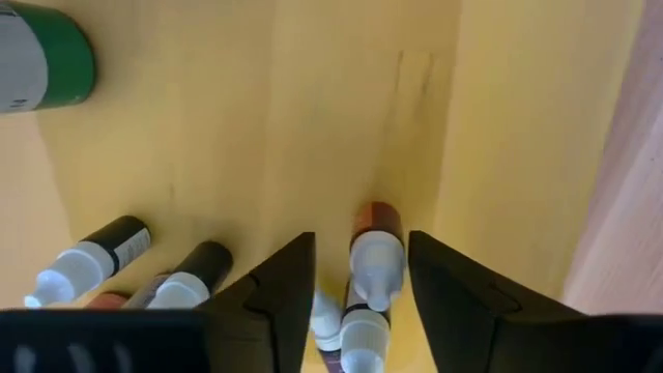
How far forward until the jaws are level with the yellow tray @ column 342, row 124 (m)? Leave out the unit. 0.027
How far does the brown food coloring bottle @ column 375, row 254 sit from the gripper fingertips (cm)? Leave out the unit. 1.3
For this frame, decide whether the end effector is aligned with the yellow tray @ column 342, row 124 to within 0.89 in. No
